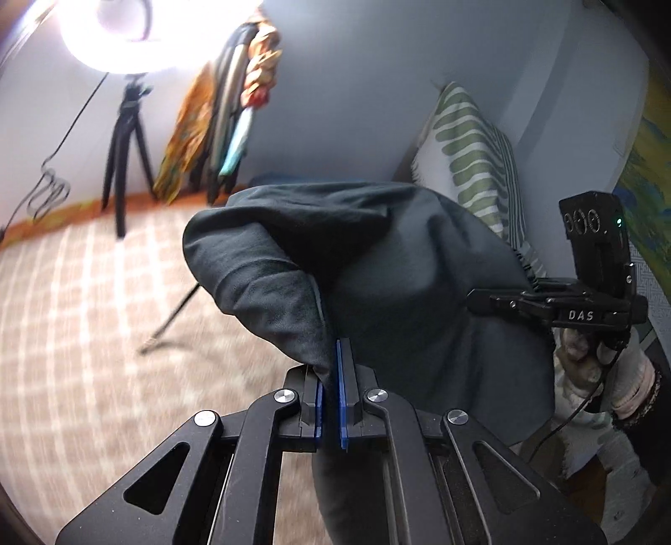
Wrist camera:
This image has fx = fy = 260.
If you measured straight from point (x=144, y=185) to point (x=404, y=102) with a ruler, what would you get? Answer: about 58.8 cm
Which one is less deep in the scene, point (x=126, y=351) or point (x=299, y=372)? Answer: point (x=299, y=372)
From the camera, how far is point (x=216, y=406)? Answer: about 17.0 cm
Depth of point (x=390, y=124) from the viewer? Answer: about 54.4 cm
Could you check which is nearer to the camera, point (x=404, y=102) or point (x=318, y=392)? Answer: point (x=318, y=392)
